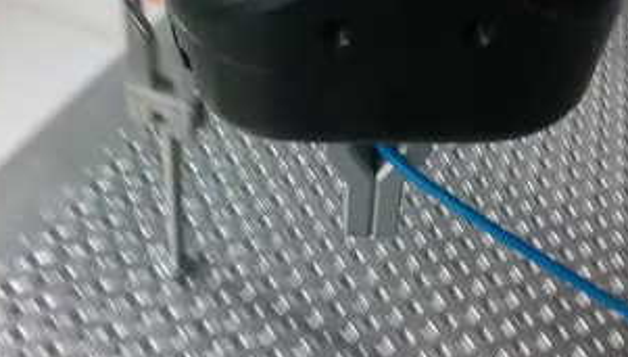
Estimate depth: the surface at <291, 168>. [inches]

I'd say 16.6 inches.

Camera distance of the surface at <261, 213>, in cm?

39.0 centimeters, roughly.

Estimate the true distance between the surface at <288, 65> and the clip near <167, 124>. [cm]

19.9 centimeters

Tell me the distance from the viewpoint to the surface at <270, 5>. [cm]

Close to 7.9 centimeters.

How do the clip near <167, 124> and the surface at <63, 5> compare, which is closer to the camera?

It's the clip near <167, 124>.

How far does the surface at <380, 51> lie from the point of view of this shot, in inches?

I'd estimate 3.3 inches.

